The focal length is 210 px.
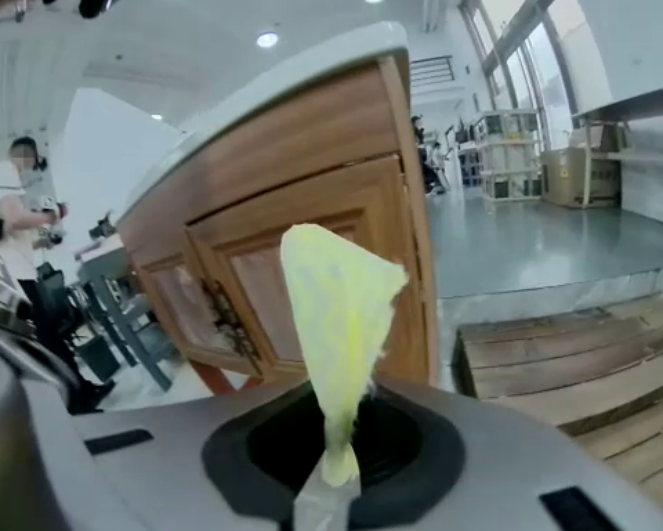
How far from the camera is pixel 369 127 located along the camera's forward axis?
140 mm

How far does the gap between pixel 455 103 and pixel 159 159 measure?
616.0cm

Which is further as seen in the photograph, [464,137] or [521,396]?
[464,137]

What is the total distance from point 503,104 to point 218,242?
532.7cm

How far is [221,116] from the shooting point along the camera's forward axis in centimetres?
16.7

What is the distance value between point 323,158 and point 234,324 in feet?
0.84

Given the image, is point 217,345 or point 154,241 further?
point 217,345

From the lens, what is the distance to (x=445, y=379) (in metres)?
0.55

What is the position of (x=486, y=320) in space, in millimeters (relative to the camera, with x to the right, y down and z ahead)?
(474, 166, 533)

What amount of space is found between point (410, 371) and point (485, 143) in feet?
8.12

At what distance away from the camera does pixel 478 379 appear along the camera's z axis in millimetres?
388

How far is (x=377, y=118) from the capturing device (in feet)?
0.44

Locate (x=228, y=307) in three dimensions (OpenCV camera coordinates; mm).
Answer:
(-147, 59, 279)

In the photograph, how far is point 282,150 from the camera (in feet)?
0.55

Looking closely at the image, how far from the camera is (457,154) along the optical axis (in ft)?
11.66

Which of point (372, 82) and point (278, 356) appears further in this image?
point (278, 356)

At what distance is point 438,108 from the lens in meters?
4.11
